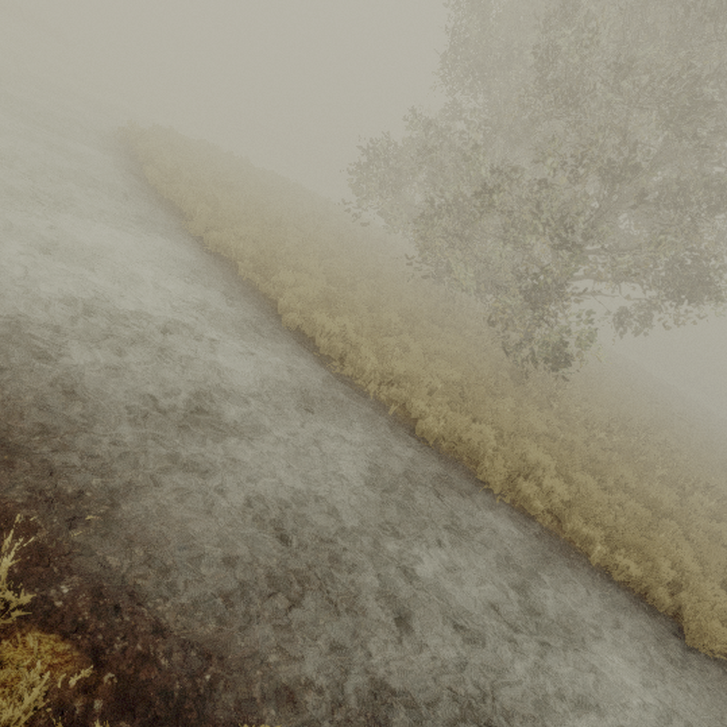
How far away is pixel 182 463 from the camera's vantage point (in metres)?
4.78

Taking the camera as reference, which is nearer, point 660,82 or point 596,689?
point 596,689

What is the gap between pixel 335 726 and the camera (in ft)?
10.5

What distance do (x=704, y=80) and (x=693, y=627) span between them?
1128cm

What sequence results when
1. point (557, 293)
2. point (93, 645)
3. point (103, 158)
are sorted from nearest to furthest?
point (93, 645)
point (557, 293)
point (103, 158)

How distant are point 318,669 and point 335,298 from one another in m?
8.67

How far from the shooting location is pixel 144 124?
23657mm

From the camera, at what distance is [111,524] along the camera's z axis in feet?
12.3

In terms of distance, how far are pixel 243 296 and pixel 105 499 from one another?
6.46 meters

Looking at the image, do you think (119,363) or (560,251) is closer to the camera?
(119,363)

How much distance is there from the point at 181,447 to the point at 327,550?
206 centimetres

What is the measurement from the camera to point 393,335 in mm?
12284

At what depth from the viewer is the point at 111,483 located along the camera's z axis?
412 cm

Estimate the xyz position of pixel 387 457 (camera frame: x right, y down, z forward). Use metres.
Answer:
(0.40, 1.54, 6.91)

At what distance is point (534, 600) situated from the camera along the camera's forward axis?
18.5 feet

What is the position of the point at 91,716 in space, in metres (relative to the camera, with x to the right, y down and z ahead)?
(-1.69, 2.19, 2.59)

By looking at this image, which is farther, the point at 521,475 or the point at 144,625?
the point at 521,475

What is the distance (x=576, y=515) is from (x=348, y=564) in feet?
15.9

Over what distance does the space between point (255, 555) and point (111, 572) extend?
4.14 feet

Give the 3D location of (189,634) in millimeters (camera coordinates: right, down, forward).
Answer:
(-1352, 2115, 3279)

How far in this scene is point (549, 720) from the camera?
13.7ft

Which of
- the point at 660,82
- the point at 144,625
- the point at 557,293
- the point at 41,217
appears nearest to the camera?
the point at 144,625
